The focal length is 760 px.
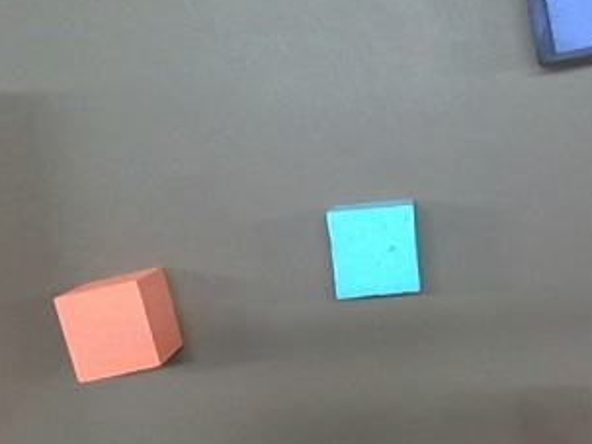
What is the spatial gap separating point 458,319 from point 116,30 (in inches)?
12.76

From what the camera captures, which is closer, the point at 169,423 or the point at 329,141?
the point at 329,141

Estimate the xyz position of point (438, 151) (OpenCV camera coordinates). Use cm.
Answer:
(10.5, -5.1, 55.6)

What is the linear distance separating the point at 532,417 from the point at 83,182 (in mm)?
385

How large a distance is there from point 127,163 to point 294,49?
147 millimetres

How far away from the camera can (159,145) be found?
0.58m

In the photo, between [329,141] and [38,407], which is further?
[38,407]

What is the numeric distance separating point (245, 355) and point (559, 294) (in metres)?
0.25

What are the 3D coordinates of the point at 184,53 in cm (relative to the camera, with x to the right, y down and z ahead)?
(-7.6, -11.8, 57.3)

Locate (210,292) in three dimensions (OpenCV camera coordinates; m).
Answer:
(-0.063, 0.055, 0.588)

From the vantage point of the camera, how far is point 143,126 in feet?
1.91

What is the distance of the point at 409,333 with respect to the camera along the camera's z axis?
1.874 ft

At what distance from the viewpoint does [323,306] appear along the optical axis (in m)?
0.58

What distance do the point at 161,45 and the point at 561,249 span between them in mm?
327

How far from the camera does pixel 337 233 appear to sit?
20.14 inches

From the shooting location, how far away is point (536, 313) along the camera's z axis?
0.56m

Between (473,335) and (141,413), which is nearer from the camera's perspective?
(473,335)

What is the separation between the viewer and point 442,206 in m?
0.56

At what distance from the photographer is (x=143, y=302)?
0.54m

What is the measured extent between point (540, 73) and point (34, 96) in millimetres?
365

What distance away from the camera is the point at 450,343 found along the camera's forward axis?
0.57 metres
